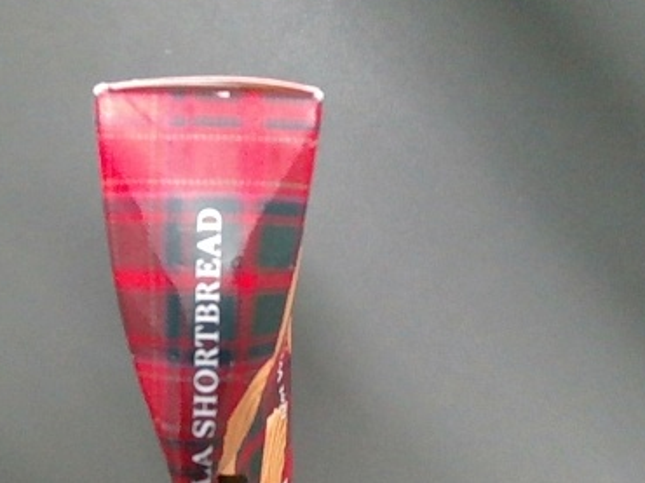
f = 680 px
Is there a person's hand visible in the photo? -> No, there isn't.
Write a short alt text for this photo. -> A red and dark green tartan package stands out against a plain grey background.
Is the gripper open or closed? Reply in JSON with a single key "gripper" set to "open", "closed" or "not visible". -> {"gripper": "not visible"}
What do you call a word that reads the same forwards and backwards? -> A palindrome.
what is the distance from camera to the surface at (600, 34) minus the distance to the red cookie box at (210, 265)
(in centimeters) -> 36.5
